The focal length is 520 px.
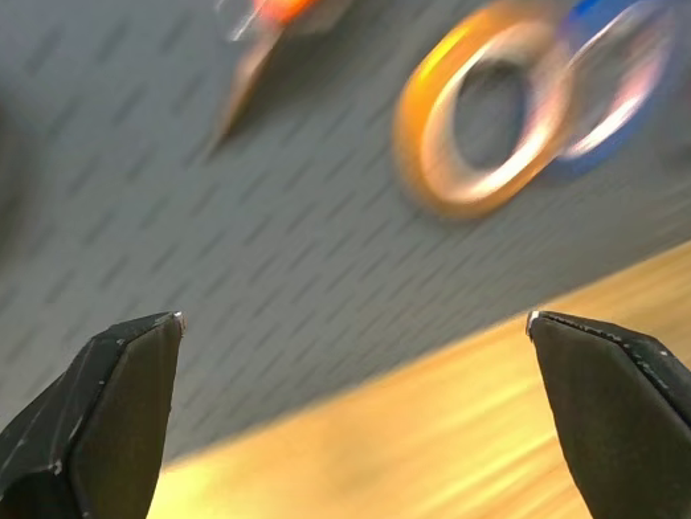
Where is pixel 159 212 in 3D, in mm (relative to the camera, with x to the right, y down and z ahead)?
(-83, -21, 230)

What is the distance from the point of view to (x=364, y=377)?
1.180 feet

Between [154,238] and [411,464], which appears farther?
[411,464]

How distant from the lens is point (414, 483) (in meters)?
0.293

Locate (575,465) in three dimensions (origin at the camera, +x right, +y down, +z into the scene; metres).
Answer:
(0.041, 0.037, 0.093)

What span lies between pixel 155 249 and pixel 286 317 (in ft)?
0.307

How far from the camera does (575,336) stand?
0.311 feet

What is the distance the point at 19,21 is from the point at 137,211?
8.1 cm

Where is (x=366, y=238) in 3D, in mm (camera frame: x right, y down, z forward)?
(11, -11, 305)

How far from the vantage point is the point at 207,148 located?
0.744 ft

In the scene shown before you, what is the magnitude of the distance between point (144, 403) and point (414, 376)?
28.3cm

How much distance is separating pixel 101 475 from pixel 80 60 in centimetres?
17.0

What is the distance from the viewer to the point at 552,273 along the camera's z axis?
416 mm

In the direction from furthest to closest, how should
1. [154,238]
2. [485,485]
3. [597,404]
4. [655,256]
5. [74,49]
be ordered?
1. [655,256]
2. [485,485]
3. [154,238]
4. [74,49]
5. [597,404]

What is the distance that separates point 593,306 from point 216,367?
0.943 ft

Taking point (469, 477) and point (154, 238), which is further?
point (469, 477)

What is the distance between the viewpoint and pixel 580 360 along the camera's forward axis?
0.092 metres

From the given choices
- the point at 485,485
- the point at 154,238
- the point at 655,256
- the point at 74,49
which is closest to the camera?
the point at 74,49

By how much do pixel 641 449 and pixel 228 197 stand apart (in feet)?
0.669

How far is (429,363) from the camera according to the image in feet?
1.165

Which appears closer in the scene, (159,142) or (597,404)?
(597,404)

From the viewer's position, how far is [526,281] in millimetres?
404

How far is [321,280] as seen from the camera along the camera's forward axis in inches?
11.96
